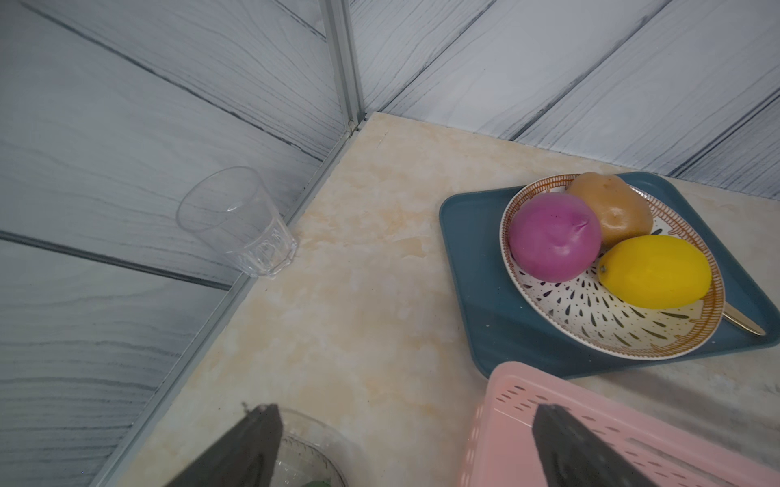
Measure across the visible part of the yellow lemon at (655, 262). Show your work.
True size ≈ 6.3 cm
Edge pixels: (655, 235), (655, 309)
Apparent size = 309 - 235 = 74 px
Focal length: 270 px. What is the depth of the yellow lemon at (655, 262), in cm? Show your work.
Depth = focal length * true size / apparent size = 270 * 6.3 / 74 = 23.0 cm
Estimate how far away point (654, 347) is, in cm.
23.4
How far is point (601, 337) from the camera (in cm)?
24.8
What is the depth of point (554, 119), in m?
0.39
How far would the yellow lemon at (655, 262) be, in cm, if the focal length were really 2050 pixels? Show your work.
Depth = focal length * true size / apparent size = 2050 * 6.3 / 74 = 174.5 cm
